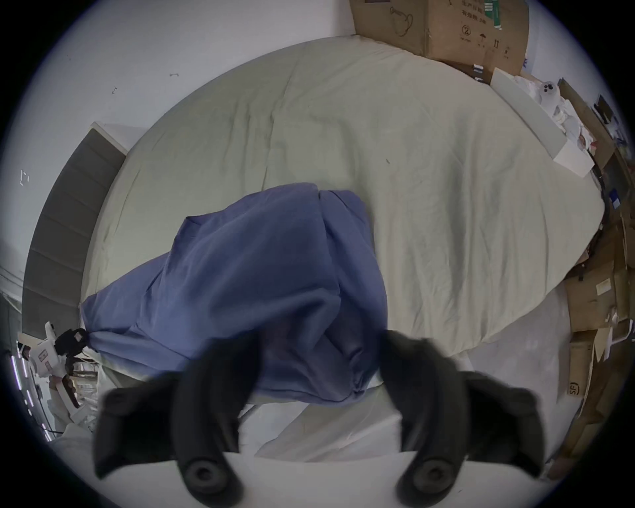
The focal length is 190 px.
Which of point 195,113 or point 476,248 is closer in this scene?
point 476,248

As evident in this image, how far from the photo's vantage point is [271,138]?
219 mm

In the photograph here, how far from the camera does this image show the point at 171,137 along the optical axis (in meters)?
0.363

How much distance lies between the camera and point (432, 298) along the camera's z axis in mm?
128

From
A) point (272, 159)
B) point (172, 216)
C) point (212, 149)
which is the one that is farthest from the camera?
point (212, 149)

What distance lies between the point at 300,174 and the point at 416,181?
0.120 meters

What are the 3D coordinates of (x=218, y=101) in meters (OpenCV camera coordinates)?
(-0.273, -0.423, 0.356)

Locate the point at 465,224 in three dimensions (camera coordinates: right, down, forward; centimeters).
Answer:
(13.7, -2.7, 13.7)

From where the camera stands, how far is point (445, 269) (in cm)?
13.2

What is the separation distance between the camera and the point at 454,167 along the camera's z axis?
0.155 meters

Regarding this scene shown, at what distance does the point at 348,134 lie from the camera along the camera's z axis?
0.638 ft

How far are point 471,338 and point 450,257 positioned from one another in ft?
0.238

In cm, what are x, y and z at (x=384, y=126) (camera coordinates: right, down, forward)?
(8.4, -16.0, 19.0)

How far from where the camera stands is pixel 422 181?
0.517 ft

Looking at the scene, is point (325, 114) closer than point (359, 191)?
No

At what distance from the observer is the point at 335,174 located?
17.8 cm

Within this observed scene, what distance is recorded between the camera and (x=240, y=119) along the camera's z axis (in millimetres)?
267

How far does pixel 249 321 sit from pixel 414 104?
13.33 inches

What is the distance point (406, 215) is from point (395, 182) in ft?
0.124

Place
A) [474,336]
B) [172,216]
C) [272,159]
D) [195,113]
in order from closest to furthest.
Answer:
[474,336] → [272,159] → [172,216] → [195,113]

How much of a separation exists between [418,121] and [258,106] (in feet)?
0.914

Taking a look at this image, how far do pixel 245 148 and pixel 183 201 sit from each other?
12.1 centimetres

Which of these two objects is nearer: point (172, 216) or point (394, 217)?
point (394, 217)
